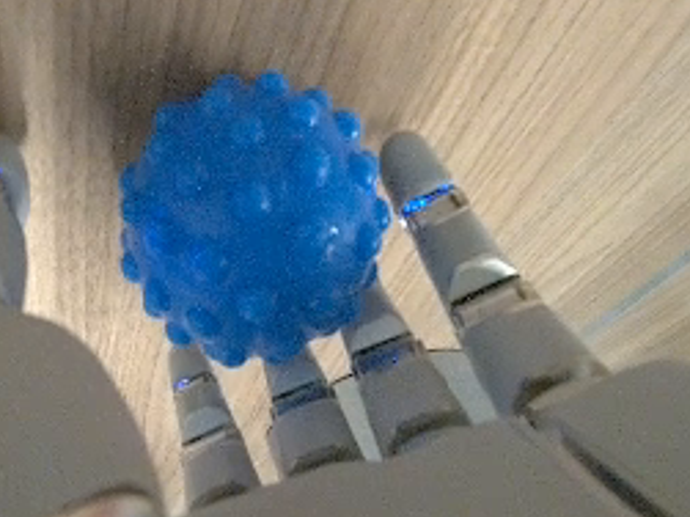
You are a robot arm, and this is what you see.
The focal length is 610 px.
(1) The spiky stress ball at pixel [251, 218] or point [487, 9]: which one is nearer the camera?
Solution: It looks like the spiky stress ball at pixel [251, 218] is nearer.
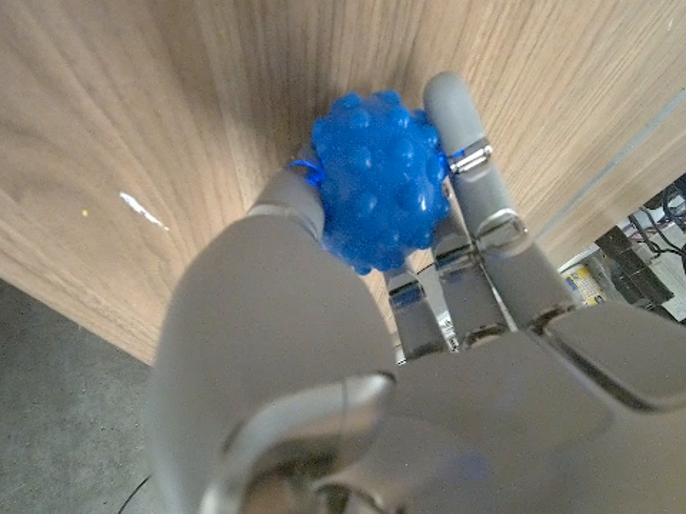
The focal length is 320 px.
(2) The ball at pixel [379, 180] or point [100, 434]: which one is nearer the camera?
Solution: It looks like the ball at pixel [379, 180] is nearer.
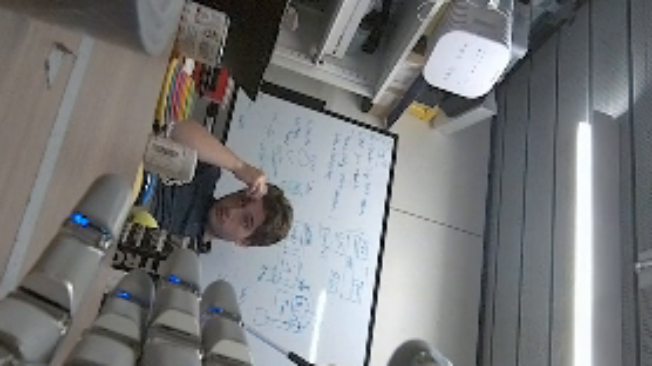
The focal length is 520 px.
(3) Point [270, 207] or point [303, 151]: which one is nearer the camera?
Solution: It looks like point [270, 207] is nearer.
